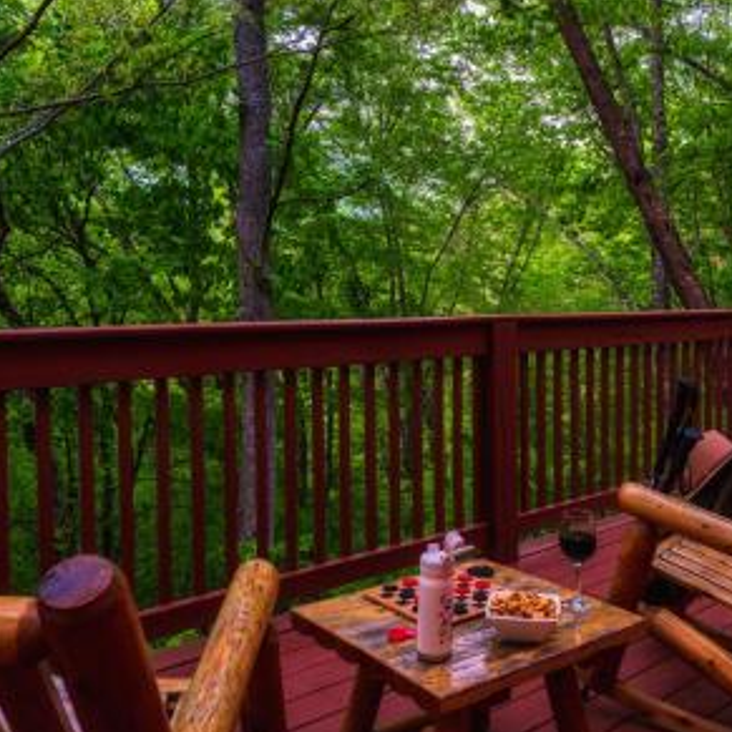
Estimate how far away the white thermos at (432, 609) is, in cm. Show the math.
Edge pixels: (434, 542), (432, 662)
Actual span parallel to the image plane ≈ 22.7 cm
Apparent span = √((434 − 432)² + (662 − 542)²) = 120 px
Focal length ≈ 870 px
Distance from the camera = focal length × actual span / apparent span = 870 × 22.7 / 120 = 164.6 cm
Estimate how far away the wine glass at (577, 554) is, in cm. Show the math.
Edge pixels: (577, 511), (577, 615)
Actual span parallel to the image plane ≈ 24.7 cm
Apparent span = 615 − 511 = 104 px
Distance from the camera = focal length × actual span / apparent span = 870 × 24.7 / 104 = 206.6 cm
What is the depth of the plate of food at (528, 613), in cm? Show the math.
Edge pixels: (484, 616), (562, 616)
Actual span parallel to the image plane ≈ 15.6 cm
Apparent span = 562 − 484 = 78 px
Distance from the camera = focal length × actual span / apparent span = 870 × 15.6 / 78 = 174.0 cm
